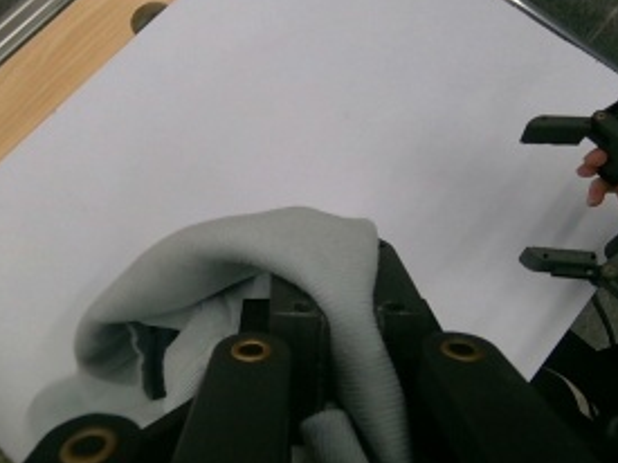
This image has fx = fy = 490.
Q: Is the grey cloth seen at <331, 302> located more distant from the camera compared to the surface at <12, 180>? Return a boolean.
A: False
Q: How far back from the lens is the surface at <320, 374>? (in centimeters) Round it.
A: 8 cm.
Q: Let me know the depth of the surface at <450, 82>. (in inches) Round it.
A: 19 in.
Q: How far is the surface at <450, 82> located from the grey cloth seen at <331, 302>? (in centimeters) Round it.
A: 46 cm.
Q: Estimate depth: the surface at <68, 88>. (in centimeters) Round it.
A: 48 cm.
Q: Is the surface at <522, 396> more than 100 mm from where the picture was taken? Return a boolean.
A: False
